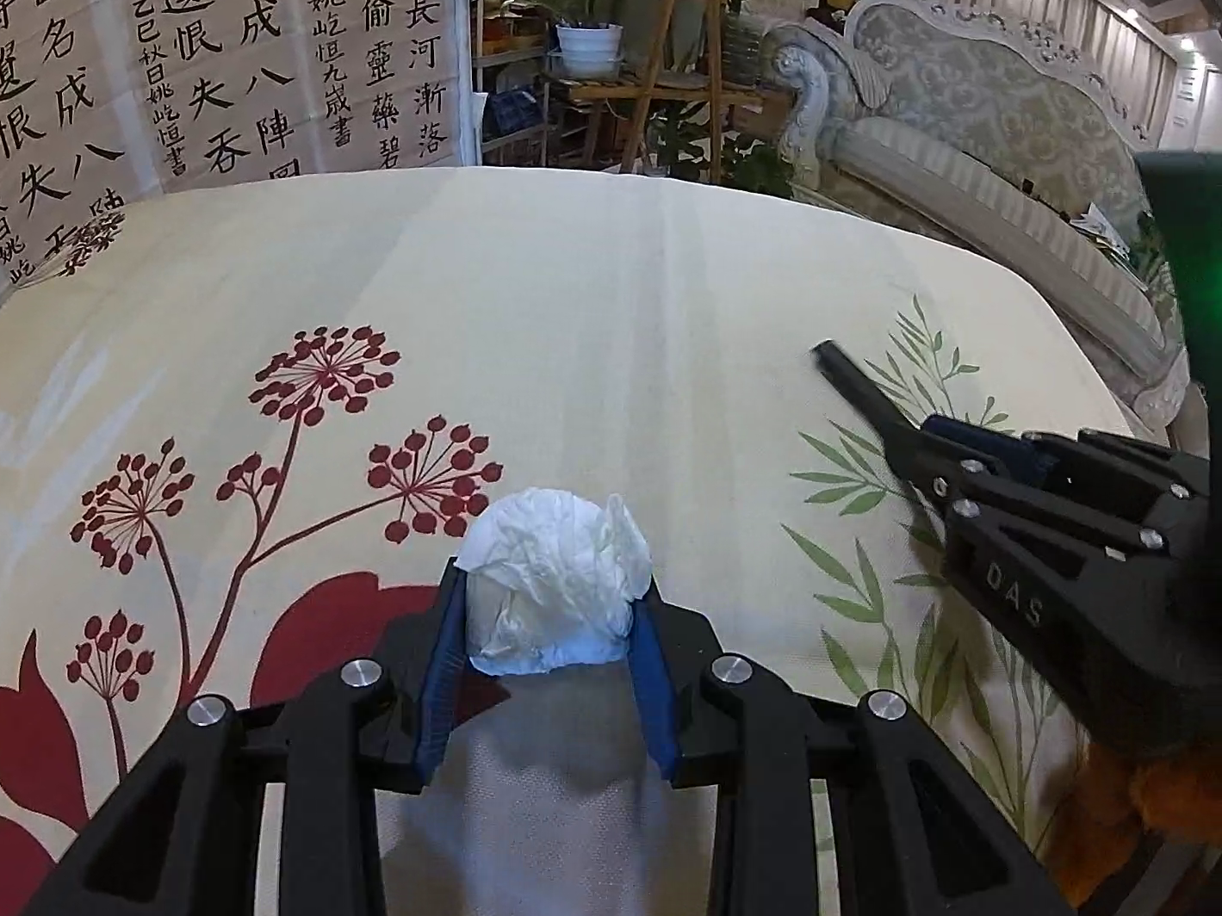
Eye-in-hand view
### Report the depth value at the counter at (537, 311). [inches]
Roughly 8.0 inches.

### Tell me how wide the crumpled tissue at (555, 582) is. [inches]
The crumpled tissue at (555, 582): about 1.5 inches.

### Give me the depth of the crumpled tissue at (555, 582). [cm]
9.7 centimetres.

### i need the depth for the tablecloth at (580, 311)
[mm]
Roughly 203 millimetres.

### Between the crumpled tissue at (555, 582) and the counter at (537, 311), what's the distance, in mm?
Close to 131 millimetres.

